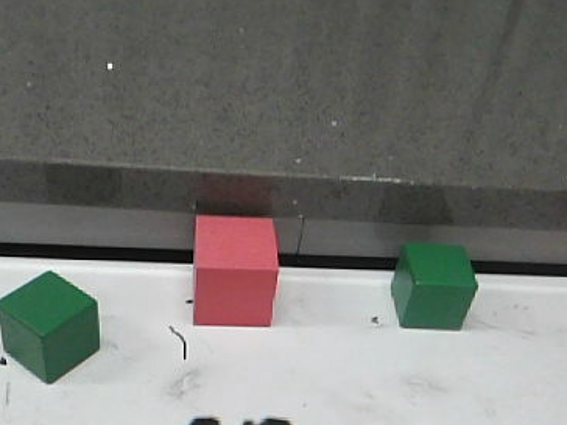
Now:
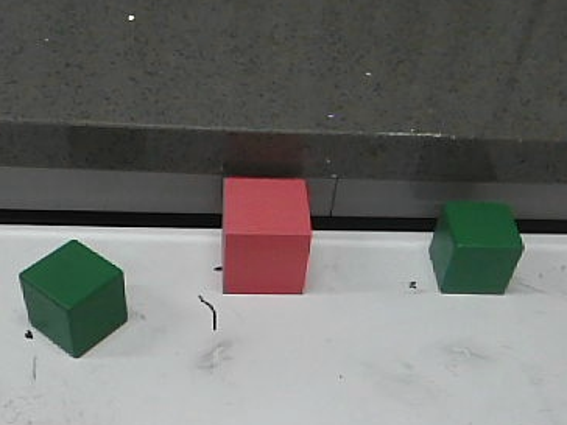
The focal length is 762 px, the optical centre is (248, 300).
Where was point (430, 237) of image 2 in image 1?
[392, 275]
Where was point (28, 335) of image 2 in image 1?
[2, 361]
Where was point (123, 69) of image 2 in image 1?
[102, 112]
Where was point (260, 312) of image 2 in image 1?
[229, 343]
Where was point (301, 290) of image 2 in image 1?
[268, 323]
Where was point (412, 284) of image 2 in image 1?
[374, 319]
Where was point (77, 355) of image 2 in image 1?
[49, 381]
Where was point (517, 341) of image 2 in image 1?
[473, 374]
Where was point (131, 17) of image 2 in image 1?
[110, 66]
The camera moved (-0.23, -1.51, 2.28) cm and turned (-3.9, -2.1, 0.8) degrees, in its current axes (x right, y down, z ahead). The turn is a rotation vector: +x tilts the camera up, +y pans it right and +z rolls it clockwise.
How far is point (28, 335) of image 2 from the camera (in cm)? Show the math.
Same point in image 1: (2, 361)
Lens distortion: small
Corrected for the turn = (2, 361) rotated by (3.9, 2.1, -0.8) degrees = (34, 312)
Parallax in y = 312 - 335 = -23 px
Pixels from centre = 312 - 300 = 12 px
Depth = (focal length * move down - pixels from centre * move ahead) / parallax = (762 * (-1.51) - 12 * 2.28) / (-23) = (-1150.62 - 27.36) / (-23) = -1177.98 / (-23) = 51.2 cm
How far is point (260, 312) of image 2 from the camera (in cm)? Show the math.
Same point in image 1: (229, 343)
Lens distortion: small
Corrected for the turn = (229, 343) rotated by (3.9, 2.1, -0.8) degrees = (257, 291)
Parallax in y = 291 - 312 = -21 px
Pixels from centre = 291 - 300 = -9 px
Depth = (focal length * move down - pixels from centre * move ahead) / parallax = (762 * (-1.51) - (-9) * 2.28) / (-21) = (-1150.62 - (-20.52)) / (-21) = -1130.1 / (-21) = 53.8 cm
